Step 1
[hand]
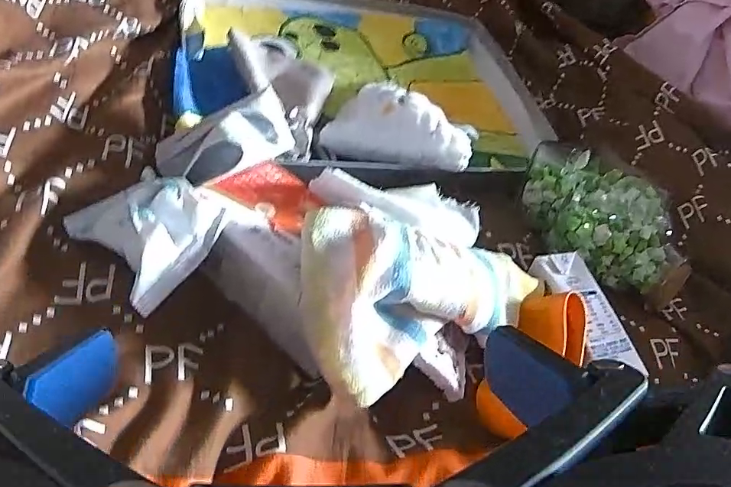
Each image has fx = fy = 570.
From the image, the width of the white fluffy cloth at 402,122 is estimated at 11.2 cm.
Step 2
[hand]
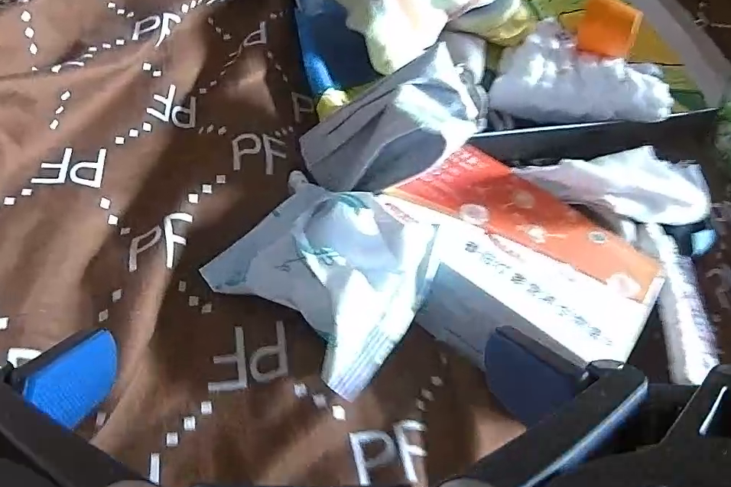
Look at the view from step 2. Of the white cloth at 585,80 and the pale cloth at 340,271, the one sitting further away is the white cloth.
